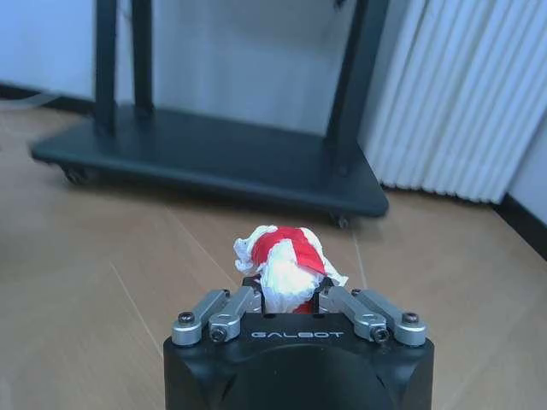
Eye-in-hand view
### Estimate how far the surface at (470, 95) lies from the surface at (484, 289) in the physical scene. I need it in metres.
0.462 m

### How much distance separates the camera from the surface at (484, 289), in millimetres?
600 mm

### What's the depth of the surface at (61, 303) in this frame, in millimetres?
422 mm

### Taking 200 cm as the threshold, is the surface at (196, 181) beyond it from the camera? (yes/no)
no

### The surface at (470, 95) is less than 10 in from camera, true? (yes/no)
no

